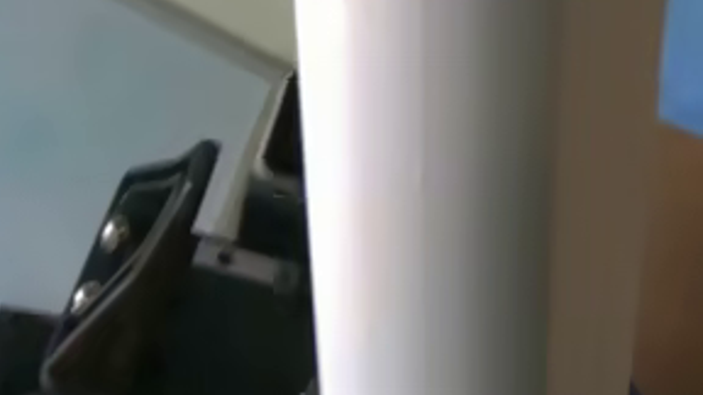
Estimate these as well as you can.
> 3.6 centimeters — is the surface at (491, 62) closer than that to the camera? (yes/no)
No.
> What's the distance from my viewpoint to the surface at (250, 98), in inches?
Estimated at 63.5 inches.
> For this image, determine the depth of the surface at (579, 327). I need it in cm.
Close to 6.2 centimeters.
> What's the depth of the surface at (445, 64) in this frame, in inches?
Roughly 2.1 inches.
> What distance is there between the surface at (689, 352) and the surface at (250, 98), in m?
~1.288 meters
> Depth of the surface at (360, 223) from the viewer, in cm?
I'd say 5.9 centimeters.
